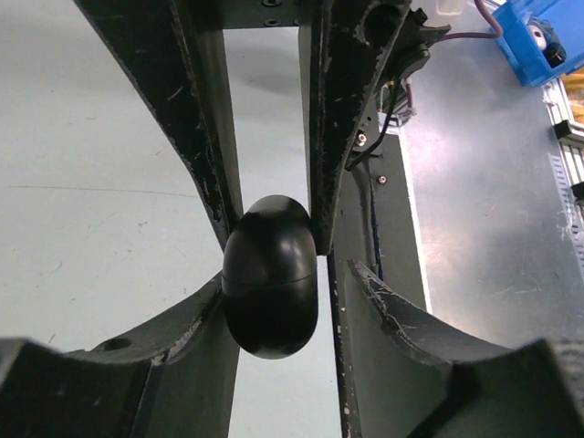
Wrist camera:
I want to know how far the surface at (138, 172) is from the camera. Approx. 14.0 in.
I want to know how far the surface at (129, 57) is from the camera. Approx. 3.2 in.
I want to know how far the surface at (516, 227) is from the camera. Approx. 22.4 in.
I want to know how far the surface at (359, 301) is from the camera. Approx. 4.5 in.
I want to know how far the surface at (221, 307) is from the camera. Approx. 4.2 in.
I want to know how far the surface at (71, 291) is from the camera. Approx. 12.0 in.
